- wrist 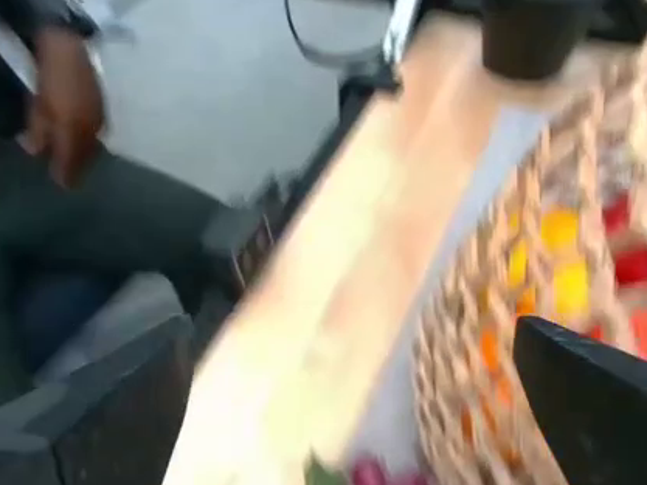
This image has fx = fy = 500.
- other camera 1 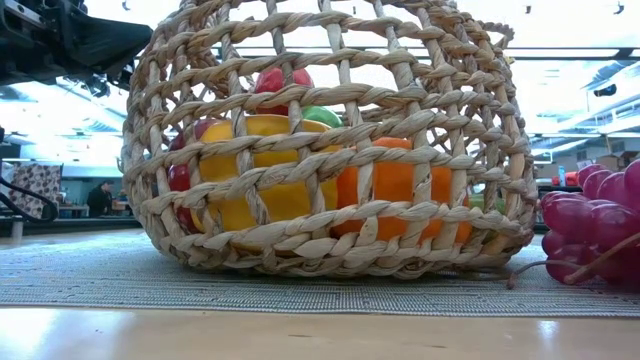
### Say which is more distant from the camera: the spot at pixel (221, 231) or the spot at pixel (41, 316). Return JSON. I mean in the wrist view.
{"result": "spot at pixel (41, 316)"}

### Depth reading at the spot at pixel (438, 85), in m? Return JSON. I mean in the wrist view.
{"result_m": 0.506}

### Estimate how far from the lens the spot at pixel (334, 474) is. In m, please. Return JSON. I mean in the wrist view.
{"result_m": 0.242}

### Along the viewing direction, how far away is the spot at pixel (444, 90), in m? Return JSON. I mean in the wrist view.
{"result_m": 0.500}

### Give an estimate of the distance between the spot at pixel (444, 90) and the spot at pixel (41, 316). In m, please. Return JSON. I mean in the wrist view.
{"result_m": 0.463}

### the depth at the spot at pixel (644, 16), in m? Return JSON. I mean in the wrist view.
{"result_m": 0.514}

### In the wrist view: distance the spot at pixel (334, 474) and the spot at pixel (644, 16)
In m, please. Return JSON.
{"result_m": 0.542}

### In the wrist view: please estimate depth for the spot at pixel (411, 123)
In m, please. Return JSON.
{"result_m": 0.470}

